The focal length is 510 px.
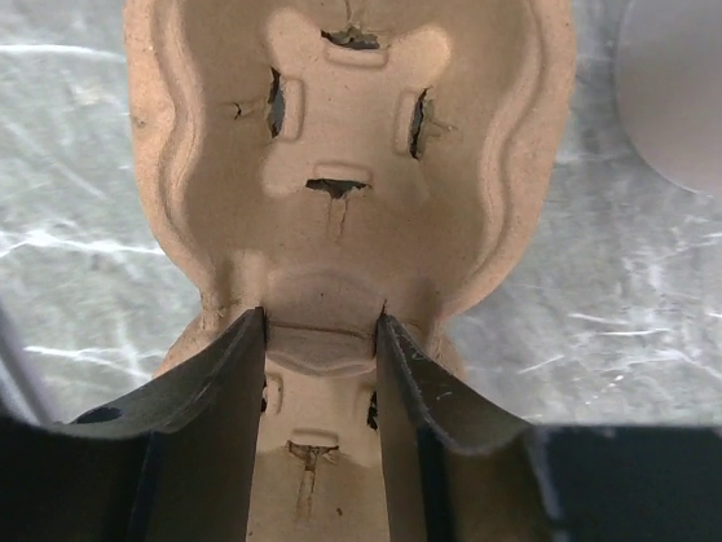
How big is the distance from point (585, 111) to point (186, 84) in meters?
0.142

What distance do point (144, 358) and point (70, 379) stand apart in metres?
0.043

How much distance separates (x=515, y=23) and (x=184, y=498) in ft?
0.379

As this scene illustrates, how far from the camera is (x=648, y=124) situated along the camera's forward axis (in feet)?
0.576

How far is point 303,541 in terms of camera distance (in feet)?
0.542

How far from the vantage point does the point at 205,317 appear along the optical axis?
0.483ft

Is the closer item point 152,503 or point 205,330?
point 152,503

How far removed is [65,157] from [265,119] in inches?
4.17

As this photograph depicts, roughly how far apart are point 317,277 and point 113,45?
0.416 ft

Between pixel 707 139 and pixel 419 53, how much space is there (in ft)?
0.304

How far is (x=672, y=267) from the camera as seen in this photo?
0.206 metres

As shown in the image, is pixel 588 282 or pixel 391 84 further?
pixel 588 282

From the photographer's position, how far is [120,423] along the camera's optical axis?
69mm

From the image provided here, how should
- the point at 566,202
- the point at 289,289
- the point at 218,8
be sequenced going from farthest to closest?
the point at 566,202, the point at 289,289, the point at 218,8

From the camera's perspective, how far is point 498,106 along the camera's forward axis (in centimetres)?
12.3

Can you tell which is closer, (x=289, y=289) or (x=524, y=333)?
(x=289, y=289)

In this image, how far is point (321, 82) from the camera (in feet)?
0.495

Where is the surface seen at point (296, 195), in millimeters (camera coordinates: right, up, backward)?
(-20, 24, -160)

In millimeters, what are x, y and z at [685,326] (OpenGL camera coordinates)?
(136, -23, -215)

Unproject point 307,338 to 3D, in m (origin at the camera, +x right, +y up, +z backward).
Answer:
(-0.016, -0.020, -0.148)

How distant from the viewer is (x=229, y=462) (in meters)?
0.096

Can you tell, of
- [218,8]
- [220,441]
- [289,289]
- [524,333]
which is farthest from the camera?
[524,333]

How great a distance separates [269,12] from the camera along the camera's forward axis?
0.444 feet
